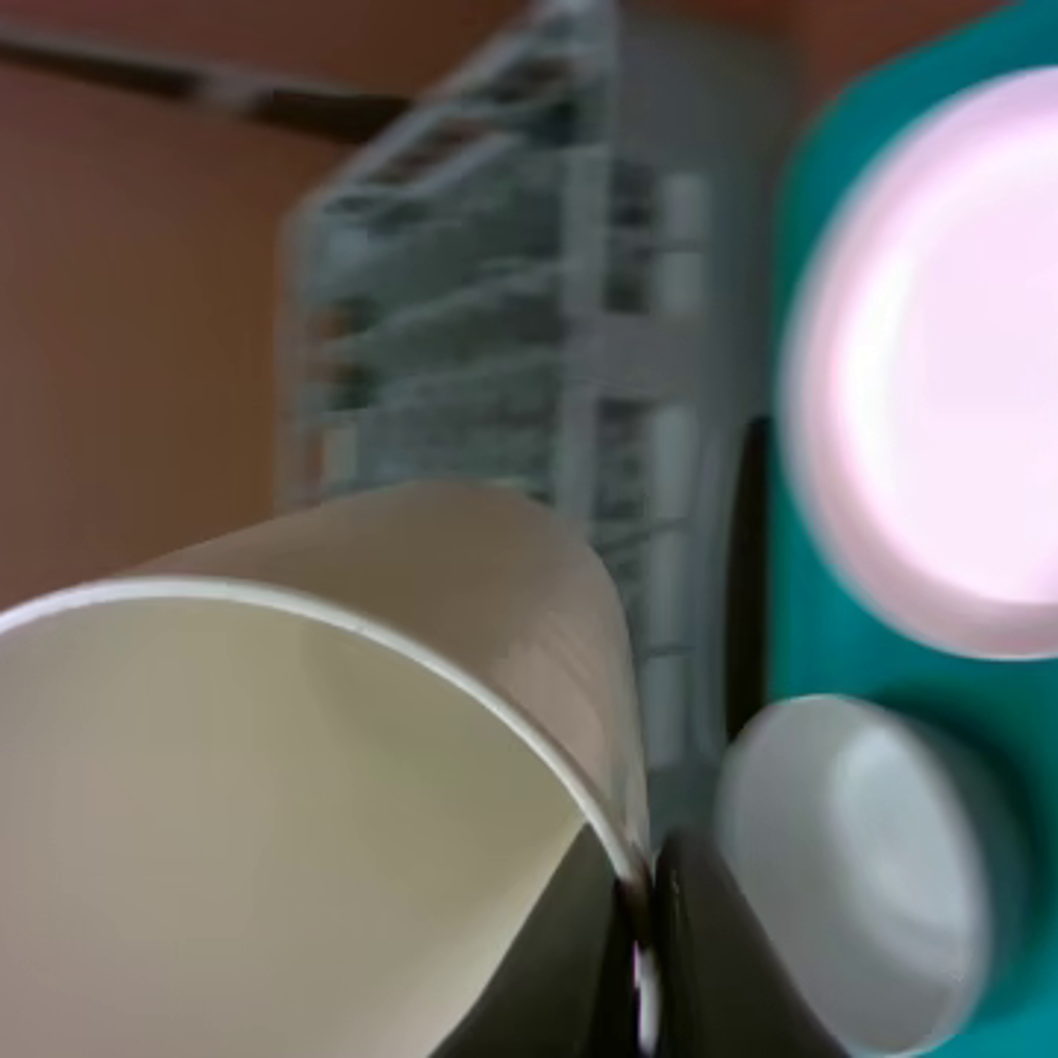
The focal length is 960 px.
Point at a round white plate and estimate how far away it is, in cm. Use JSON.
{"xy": [1056, 324], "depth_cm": 30.8}
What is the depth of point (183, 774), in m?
0.120
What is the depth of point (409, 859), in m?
0.134
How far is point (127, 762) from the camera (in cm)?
11.4
